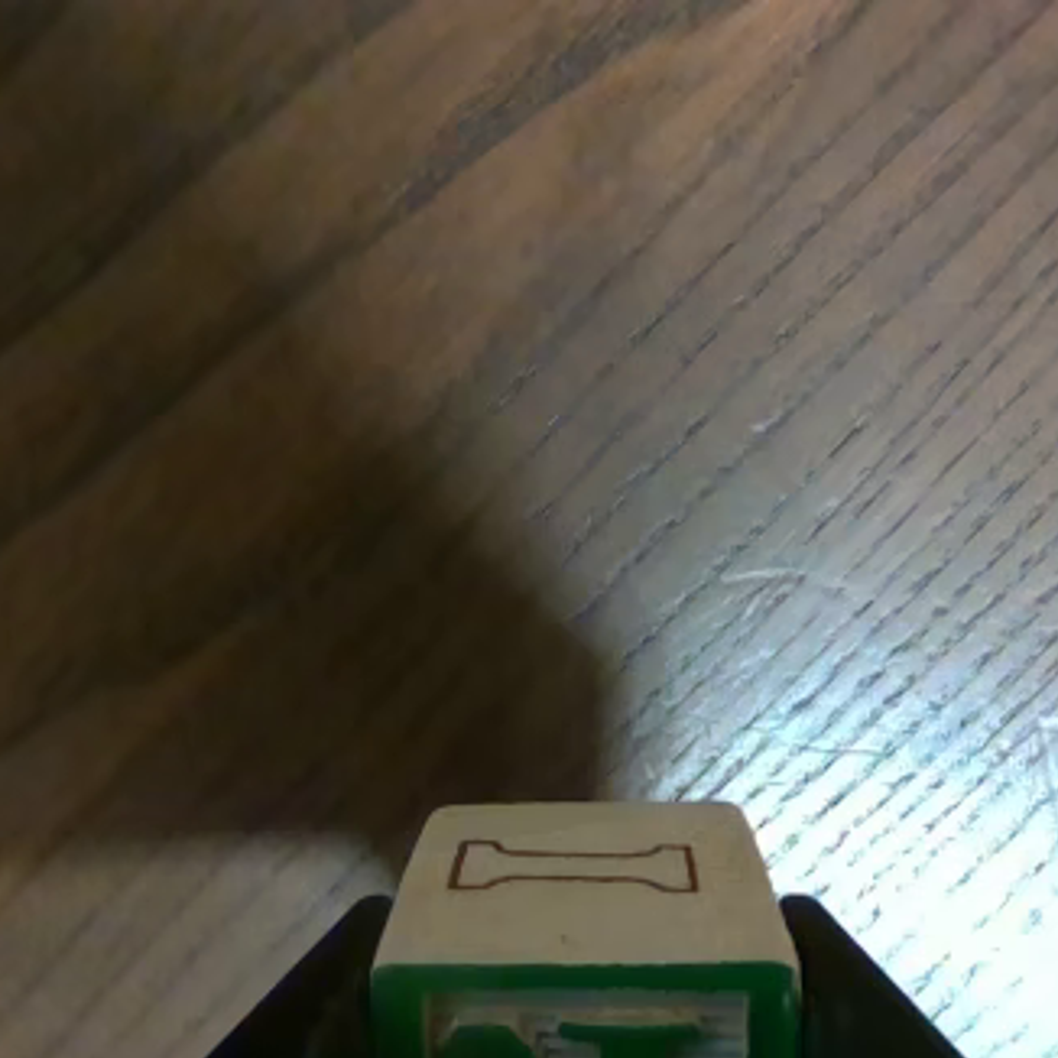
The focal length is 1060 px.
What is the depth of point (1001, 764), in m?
0.123
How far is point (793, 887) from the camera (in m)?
0.123
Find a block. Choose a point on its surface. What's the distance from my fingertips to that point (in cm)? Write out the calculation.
Where the fingertips would meet: at (558, 958), depth ≈ 9.5 cm
Block: at (585, 968), depth ≈ 7.2 cm
Forward = object depth − fingertip depth = 7.2 − 9.5 = -2.3 cm
Right of the fingertips ≈ 0.2 cm
Down from the fingertips ≈ -0.7 cm
Straight-line distance = √(forward² + right² + down²) = √((-2.3)² + 0.2² + (-0.7)²) = 2.4 cm
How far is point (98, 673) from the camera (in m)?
0.110
